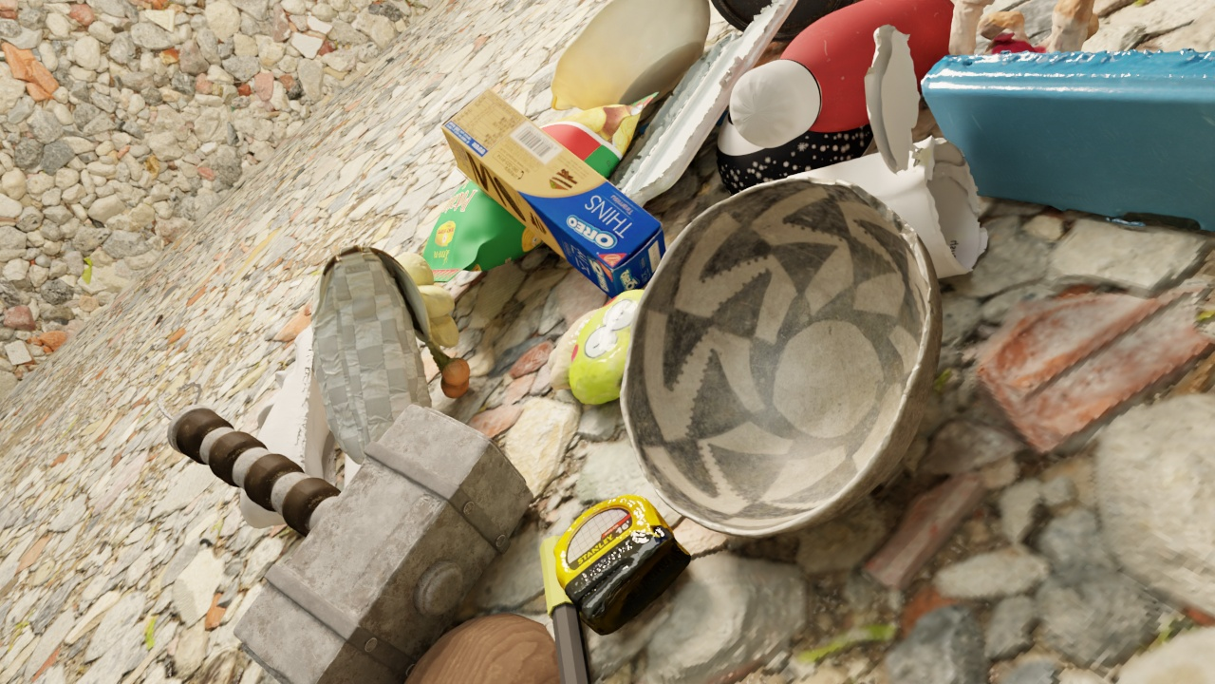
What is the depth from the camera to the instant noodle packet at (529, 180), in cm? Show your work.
Opposite edges: (423, 249), (664, 248)
Physical size across the line of sight ≈ 22.9 cm
Size in pixels = sqrt((664 - 423)^2 + (249 - 248)^2) = 241 px
Focal length ≈ 870 px
Distance from the camera = focal length * physical size / size in pixels = 870 * 22.9 / 241 = 82.7 cm
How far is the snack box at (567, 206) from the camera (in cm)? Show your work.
Opposite edges: (455, 113), (653, 274)
Physical size across the line of sight ≈ 20.3 cm
Size in pixels = sqrt((653 - 455)^2 + (274 - 113)^2) = 255 px
Distance from the camera = focal length * physical size / size in pixels = 870 * 20.3 / 255 = 69.3 cm
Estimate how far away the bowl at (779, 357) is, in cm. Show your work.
Opposite edges: (779, 179), (779, 533)
Physical size across the line of sight ≈ 17.8 cm
Size in pixels = 533 - 179 = 354 px
Distance from the camera = focal length * physical size / size in pixels = 870 * 17.8 / 354 = 43.7 cm
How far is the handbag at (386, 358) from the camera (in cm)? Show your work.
Opposite edges: (360, 247), (360, 462)
Physical size across the line of sight ≈ 17.5 cm
Size in pixels = 462 - 247 = 215 px
Distance from the camera = focal length * physical size / size in pixels = 870 * 17.5 / 215 = 70.8 cm
